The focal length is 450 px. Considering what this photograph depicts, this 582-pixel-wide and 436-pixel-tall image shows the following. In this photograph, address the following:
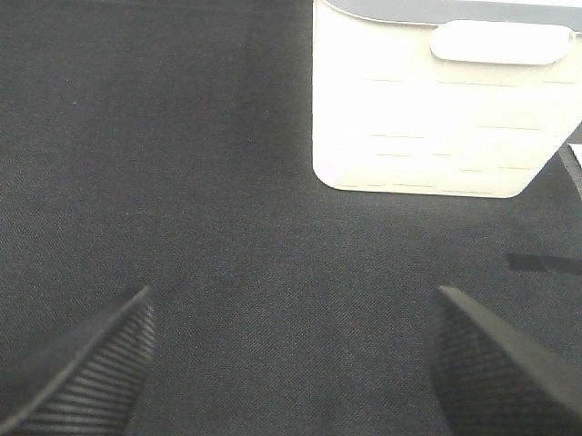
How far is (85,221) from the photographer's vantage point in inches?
16.28

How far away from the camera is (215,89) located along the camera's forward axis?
1.748 feet

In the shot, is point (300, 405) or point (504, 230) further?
point (504, 230)

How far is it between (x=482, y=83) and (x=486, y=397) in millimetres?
290

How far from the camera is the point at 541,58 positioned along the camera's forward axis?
30.5 centimetres

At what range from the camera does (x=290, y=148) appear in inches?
18.84

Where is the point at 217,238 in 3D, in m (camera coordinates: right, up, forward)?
(-0.066, -0.032, 0.407)

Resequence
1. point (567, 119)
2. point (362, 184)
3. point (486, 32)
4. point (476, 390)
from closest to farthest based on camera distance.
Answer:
point (476, 390) → point (486, 32) → point (567, 119) → point (362, 184)

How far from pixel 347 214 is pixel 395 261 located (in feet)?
0.203

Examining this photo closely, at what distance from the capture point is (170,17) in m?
0.619

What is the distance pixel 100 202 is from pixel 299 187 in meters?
0.188

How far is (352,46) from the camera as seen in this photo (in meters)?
0.316

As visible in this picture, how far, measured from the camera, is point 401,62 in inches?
12.60

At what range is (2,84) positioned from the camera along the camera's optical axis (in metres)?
0.521

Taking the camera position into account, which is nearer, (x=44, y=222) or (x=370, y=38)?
(x=370, y=38)

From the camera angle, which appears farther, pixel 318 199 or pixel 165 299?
pixel 318 199

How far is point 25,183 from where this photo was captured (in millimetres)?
438

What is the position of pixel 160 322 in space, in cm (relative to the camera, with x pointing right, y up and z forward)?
(-10.2, -9.4, 35.8)

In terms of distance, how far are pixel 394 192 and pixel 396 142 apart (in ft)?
0.246

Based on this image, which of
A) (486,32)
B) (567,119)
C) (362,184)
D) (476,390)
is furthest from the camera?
(362,184)

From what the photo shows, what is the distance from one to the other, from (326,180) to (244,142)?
4.01 inches

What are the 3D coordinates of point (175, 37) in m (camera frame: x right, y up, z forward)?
(-0.150, 0.213, 0.592)

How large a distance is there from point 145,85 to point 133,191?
0.158m
